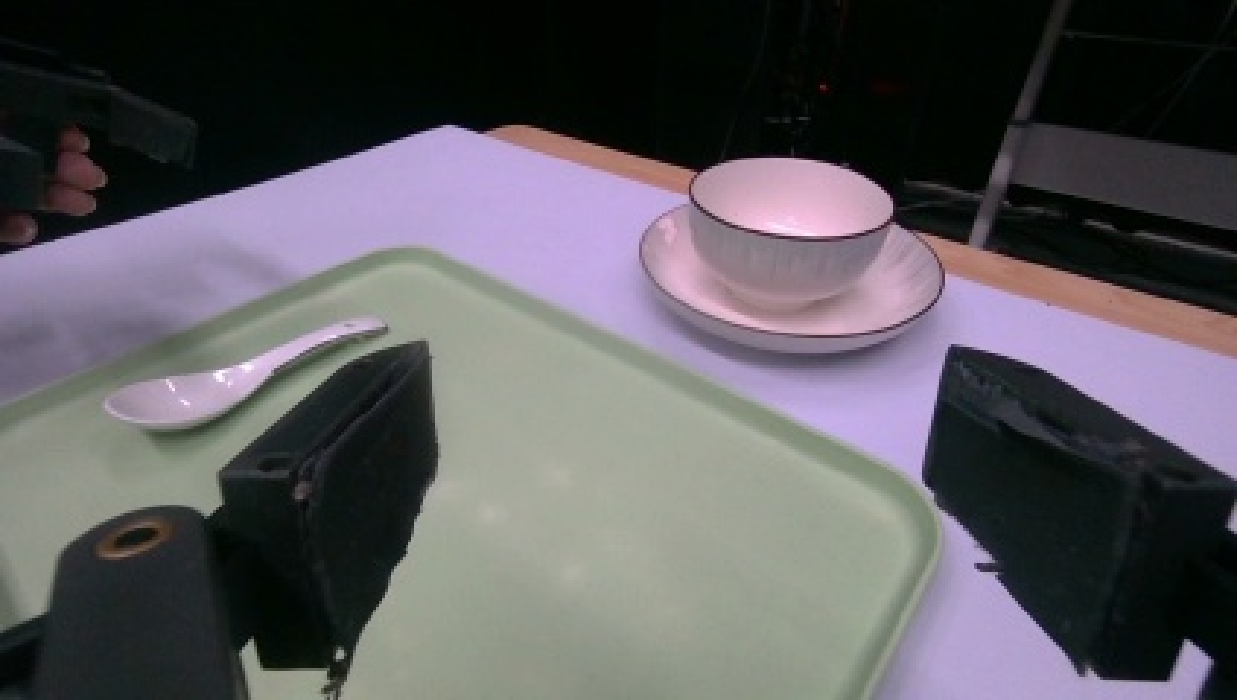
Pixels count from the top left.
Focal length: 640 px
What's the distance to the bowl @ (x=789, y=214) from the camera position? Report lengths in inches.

15.7

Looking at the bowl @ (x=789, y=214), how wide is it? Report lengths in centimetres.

10.0

